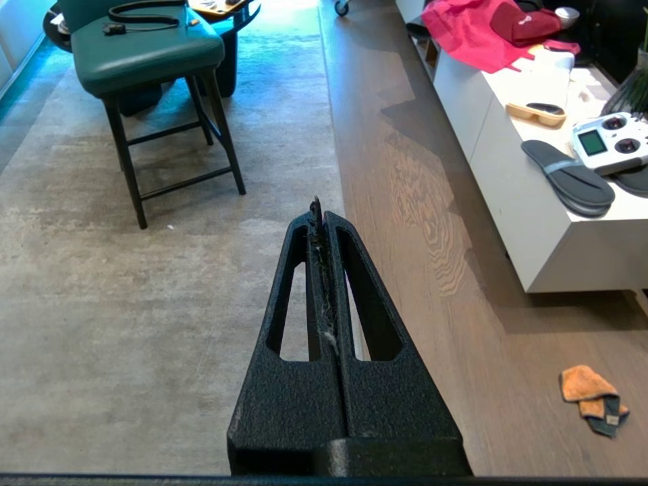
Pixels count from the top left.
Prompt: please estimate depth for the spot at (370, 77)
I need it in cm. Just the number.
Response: 227.7

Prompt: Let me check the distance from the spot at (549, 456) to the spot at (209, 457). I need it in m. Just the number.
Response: 0.841

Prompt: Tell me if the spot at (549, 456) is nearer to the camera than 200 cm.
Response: yes

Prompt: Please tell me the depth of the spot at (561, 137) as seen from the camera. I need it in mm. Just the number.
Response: 1275

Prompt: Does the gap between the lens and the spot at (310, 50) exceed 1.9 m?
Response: yes

